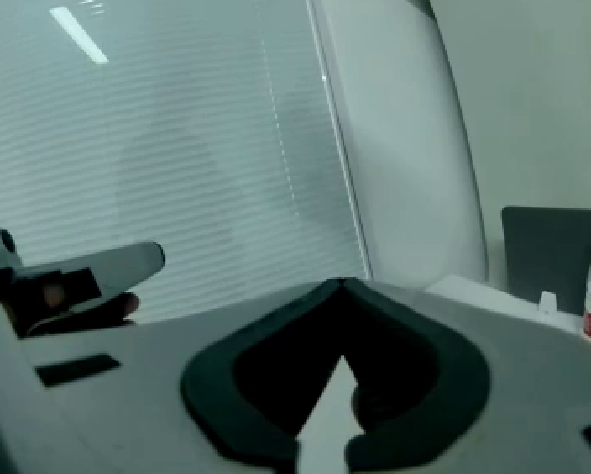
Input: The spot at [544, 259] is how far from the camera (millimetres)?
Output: 361 millimetres
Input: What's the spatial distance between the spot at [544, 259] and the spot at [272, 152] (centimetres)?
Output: 62.3 centimetres
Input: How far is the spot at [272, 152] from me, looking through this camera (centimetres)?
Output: 56.8 centimetres
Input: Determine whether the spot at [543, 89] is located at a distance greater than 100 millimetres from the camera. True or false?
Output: true
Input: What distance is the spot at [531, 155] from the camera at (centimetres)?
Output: 41.7 centimetres
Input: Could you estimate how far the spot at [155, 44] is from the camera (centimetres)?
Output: 45.4 centimetres
